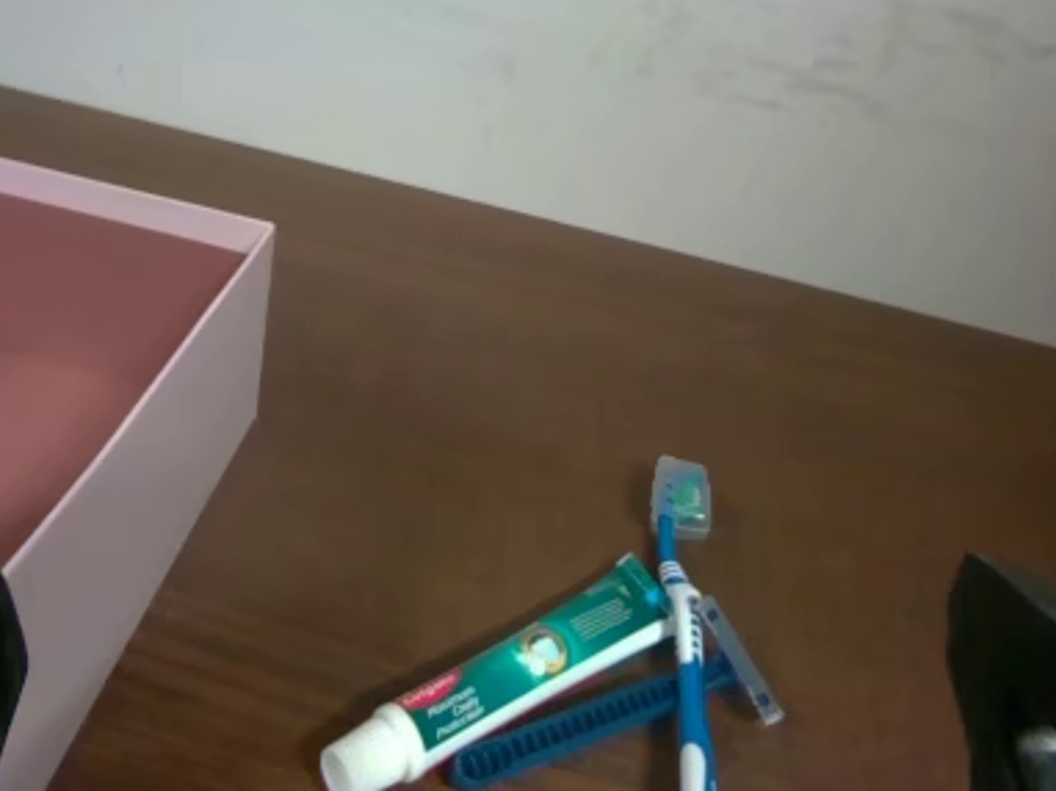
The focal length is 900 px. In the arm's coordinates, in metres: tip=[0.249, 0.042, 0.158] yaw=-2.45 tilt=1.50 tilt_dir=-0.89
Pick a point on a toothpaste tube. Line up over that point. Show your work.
Toothpaste tube: pixel (604, 626)
Spot straight below the gripper: below the image
Error right in the image ≈ 0.082 m
Error up in the image ≈ 0.148 m
Image right, in the arm's axes = (cos(yaw), sin(yaw)) = (cos(-2.45), sin(-2.45)) = (-0.770, -0.638)
Image up, in the arm's axes = (-sin(yaw), cos(yaw)) = (0.638, -0.770)
Move = error right · image right + error up · image up = 0.082 · (-0.770, -0.638) + 0.148 · (0.638, -0.770) = (0.031, -0.166) m
Goal = tip + move = (0.249, 0.042) + (0.031, -0.166) = (0.280, -0.124) m
Distance to move = √(0.031² + (-0.166)²) = 0.169 m
Lined up already (within 0.02 m)? 0.169 ≥ 0.02, so no
